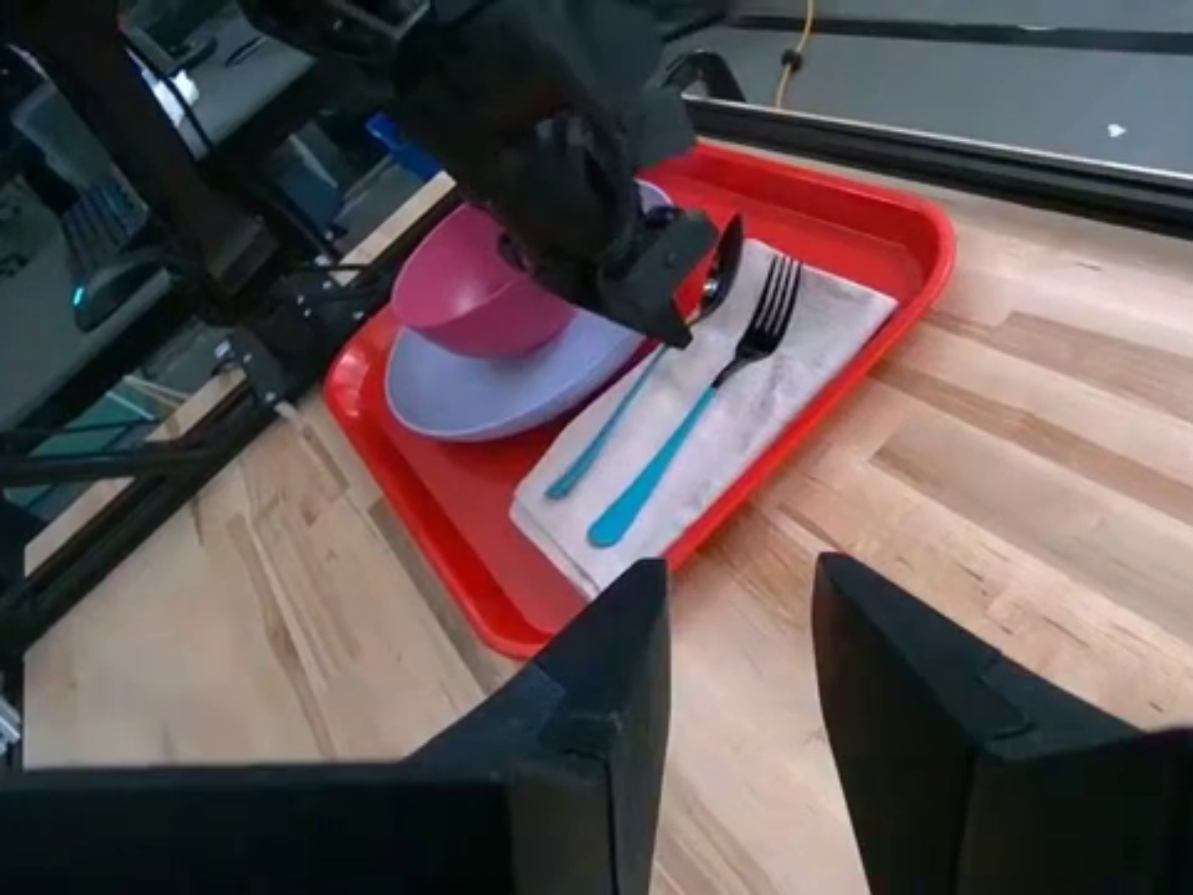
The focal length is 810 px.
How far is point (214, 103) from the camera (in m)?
1.024
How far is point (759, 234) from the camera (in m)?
0.555
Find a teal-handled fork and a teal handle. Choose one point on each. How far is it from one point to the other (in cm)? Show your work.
Teal-handled fork: pixel (781, 287), depth ≈ 48.8 cm
Teal handle: pixel (615, 520), depth ≈ 44.7 cm
Difference across the image ≈ 16.8 cm
Depth difference = 48.8 - 44.7 = 4.1 cm
Total distance = sqrt(difference across the image^2 + depth difference^2) = sqrt(16.8^2 + 4.1^2) = 17.3 cm
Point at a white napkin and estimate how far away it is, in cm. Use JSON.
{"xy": [841, 312], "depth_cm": 46.3}
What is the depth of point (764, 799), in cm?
33.5
